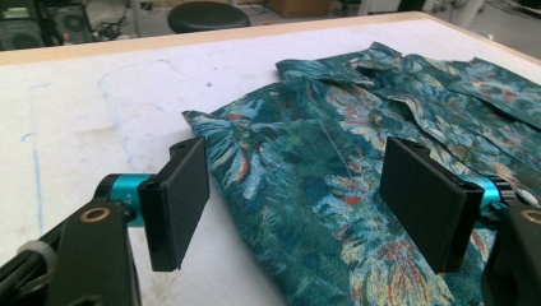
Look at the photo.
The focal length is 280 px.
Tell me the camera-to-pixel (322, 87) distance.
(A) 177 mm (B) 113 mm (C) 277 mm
C
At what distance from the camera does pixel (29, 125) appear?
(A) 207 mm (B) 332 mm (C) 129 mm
A
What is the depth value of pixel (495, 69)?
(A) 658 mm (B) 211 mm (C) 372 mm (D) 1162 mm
C
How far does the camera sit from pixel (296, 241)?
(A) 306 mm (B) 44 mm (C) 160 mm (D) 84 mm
C
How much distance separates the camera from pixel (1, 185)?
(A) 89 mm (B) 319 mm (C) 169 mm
C
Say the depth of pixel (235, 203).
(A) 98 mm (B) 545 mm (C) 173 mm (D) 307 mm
C
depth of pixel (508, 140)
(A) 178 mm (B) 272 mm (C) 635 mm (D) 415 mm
B
